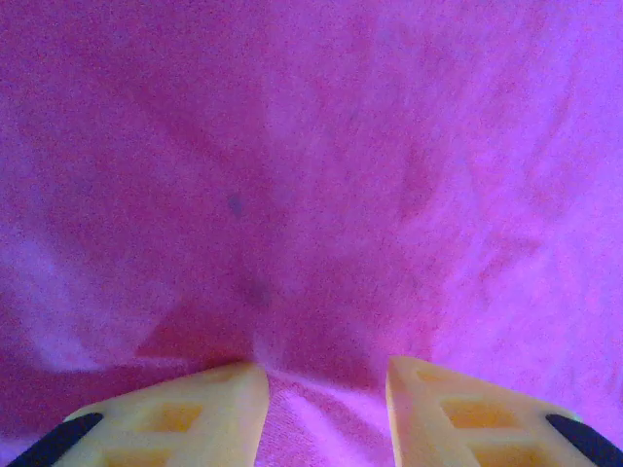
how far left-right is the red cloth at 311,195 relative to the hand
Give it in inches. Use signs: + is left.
0.1
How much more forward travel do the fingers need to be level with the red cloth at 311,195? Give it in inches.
0.4
